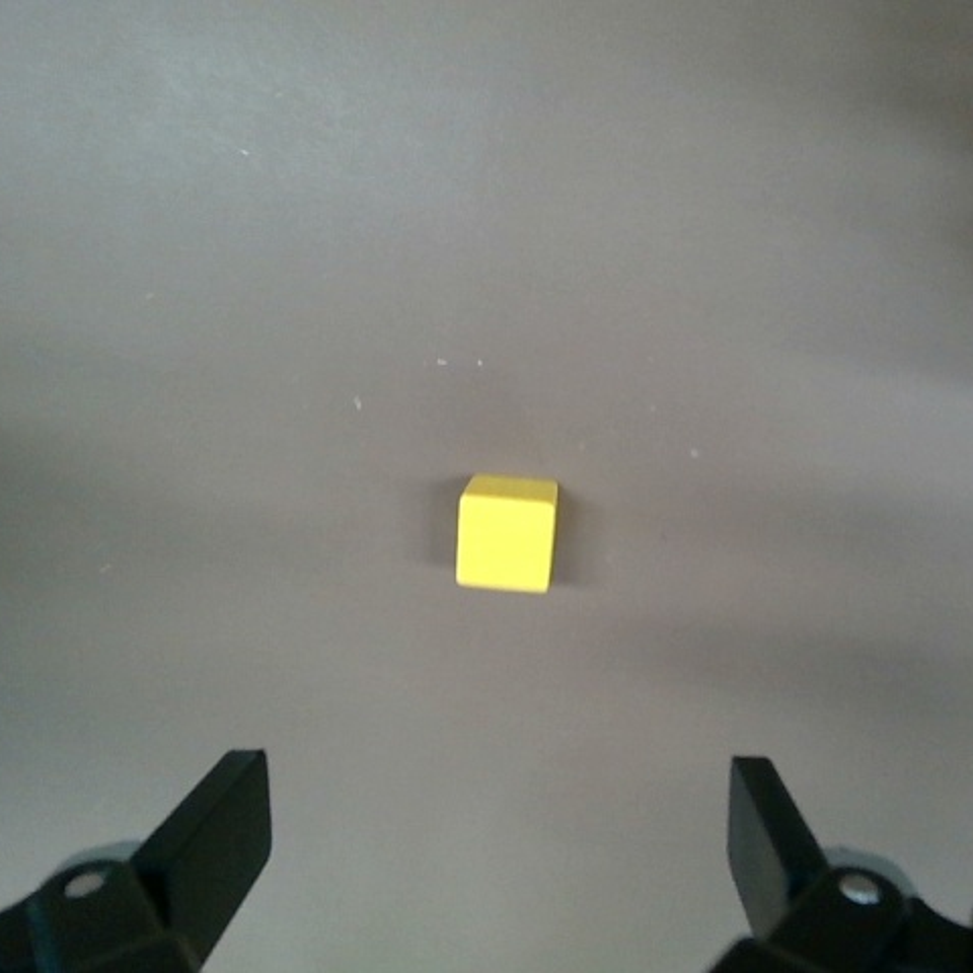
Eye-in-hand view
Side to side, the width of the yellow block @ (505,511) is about 48mm.
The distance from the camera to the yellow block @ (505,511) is 406mm.
